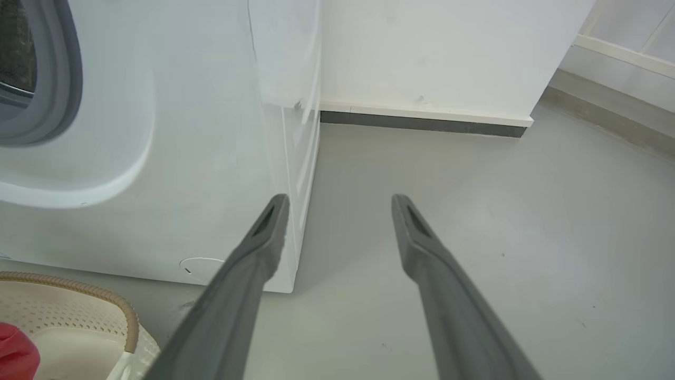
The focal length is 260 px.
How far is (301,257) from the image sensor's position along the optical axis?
535 millimetres

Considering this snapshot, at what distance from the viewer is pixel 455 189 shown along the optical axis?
0.686 metres

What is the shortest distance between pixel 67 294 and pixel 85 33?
0.351 meters

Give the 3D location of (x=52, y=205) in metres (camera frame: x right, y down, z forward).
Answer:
(-0.355, 0.023, 0.309)

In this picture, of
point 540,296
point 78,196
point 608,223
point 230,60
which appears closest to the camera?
point 230,60

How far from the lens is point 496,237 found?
583 millimetres

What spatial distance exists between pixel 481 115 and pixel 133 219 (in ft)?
2.987

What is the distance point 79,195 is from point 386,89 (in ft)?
2.438

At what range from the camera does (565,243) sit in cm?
57.3

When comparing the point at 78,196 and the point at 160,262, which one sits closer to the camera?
the point at 78,196

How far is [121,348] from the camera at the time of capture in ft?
1.281

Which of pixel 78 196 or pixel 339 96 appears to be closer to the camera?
pixel 78 196

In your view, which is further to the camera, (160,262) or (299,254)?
(299,254)

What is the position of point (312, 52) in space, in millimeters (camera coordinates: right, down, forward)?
(-43, -247, 475)

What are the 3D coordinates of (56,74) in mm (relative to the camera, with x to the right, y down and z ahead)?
(-229, -92, 199)

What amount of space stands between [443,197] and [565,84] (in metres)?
0.930

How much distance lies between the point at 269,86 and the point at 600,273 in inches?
28.89

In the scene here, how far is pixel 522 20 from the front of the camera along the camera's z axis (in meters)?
0.638

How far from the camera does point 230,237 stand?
32.9cm

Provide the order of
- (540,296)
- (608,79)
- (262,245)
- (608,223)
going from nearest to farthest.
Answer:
(262,245), (540,296), (608,223), (608,79)

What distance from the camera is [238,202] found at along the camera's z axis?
0.276 meters

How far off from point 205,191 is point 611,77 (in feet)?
5.307

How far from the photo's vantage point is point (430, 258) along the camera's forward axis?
0.261ft
